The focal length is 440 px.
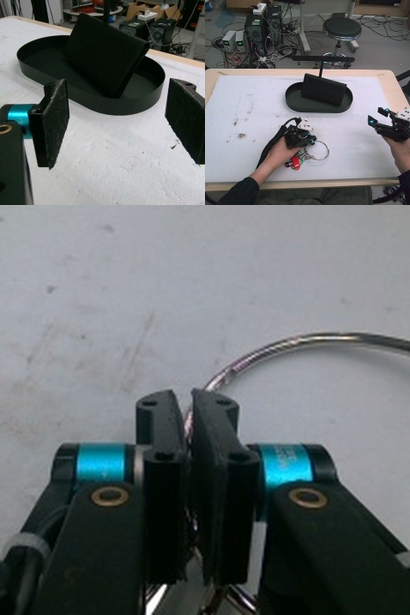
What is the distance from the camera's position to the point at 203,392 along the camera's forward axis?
100 mm

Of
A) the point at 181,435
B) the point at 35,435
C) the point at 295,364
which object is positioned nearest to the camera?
the point at 181,435

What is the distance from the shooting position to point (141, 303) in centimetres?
13.6

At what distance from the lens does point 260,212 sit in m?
0.161

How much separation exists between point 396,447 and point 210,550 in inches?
2.64

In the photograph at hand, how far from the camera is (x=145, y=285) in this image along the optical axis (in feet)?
0.457

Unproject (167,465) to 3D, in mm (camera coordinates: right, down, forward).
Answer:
(-7, 10, 75)

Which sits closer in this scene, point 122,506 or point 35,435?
point 122,506

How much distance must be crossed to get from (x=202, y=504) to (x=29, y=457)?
50 millimetres

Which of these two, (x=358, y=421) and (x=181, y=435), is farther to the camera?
(x=358, y=421)

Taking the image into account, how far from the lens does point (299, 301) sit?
143 millimetres

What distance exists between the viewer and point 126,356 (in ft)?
0.413

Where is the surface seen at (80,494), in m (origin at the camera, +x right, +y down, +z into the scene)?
(-0.020, 0.013, 0.067)

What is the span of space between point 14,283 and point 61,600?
114 millimetres

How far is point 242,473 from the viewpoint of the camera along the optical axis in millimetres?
75

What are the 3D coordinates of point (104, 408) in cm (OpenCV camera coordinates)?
(-2.7, 0.0, 11.7)

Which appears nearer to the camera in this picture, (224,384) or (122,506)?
(122,506)

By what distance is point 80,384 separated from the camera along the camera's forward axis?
120mm

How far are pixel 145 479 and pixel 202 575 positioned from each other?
3.0 centimetres

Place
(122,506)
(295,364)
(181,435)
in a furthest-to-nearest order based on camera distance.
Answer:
(295,364) > (181,435) > (122,506)

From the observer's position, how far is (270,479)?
0.262 ft

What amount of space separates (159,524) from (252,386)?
0.060 metres
